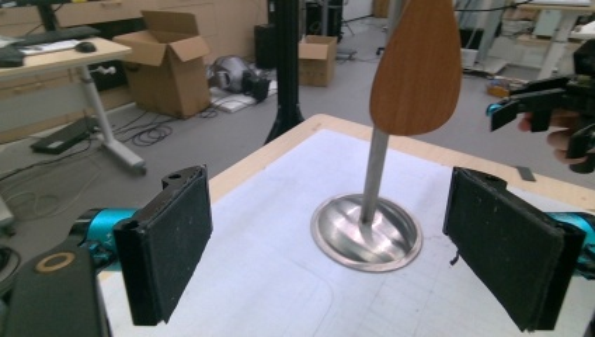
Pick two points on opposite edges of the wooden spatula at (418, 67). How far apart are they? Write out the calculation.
Physical size ≈ 6.6 cm
Opposite edges: (378, 67), (460, 67)
Size in pixels = 460 - 378 = 82 px
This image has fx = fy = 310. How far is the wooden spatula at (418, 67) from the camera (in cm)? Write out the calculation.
Depth = focal length · physical size / size in pixels = 310 · 6.6 / 82 = 25.0 cm
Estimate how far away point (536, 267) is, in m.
0.064
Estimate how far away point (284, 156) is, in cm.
57.4
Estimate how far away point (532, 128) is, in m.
0.337
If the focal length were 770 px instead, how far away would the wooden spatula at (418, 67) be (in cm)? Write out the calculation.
Depth = focal length · physical size / size in pixels = 770 · 6.6 / 82 = 62.0 cm
